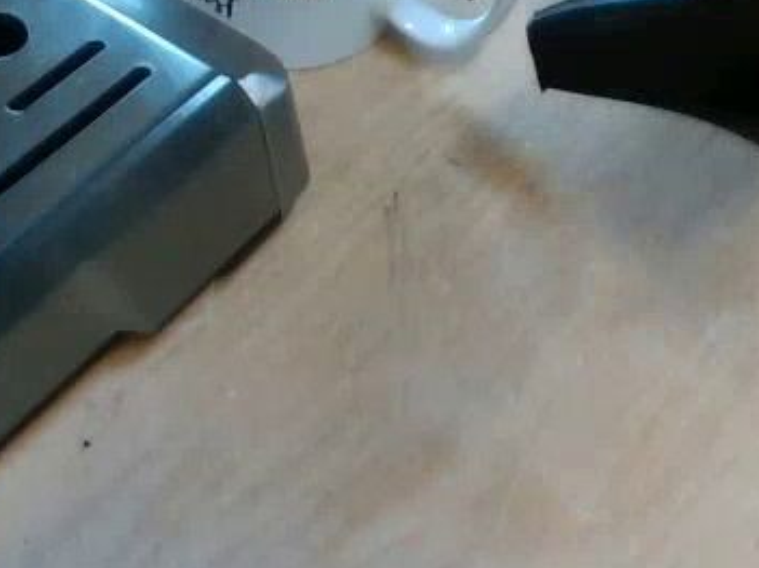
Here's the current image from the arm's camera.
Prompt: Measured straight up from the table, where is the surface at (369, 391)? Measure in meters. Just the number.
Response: 0.000

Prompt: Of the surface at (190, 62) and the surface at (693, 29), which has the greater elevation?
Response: surface at (693, 29)

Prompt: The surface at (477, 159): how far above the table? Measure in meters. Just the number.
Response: 0.000

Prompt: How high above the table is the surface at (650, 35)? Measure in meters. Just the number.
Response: 0.087

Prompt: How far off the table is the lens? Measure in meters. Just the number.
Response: 0.294

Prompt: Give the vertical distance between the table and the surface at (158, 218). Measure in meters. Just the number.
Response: 0.048

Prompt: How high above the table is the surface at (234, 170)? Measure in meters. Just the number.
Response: 0.043

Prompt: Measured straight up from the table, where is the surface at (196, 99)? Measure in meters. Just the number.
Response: 0.058

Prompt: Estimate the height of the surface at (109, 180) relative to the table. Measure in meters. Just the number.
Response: 0.058

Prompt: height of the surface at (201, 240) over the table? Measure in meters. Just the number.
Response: 0.030

